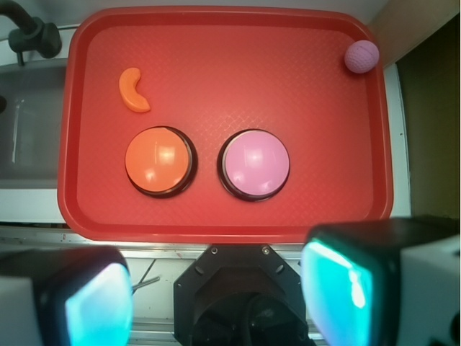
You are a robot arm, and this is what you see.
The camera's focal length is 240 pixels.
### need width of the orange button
80mm

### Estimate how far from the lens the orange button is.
266mm

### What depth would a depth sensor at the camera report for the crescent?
291mm

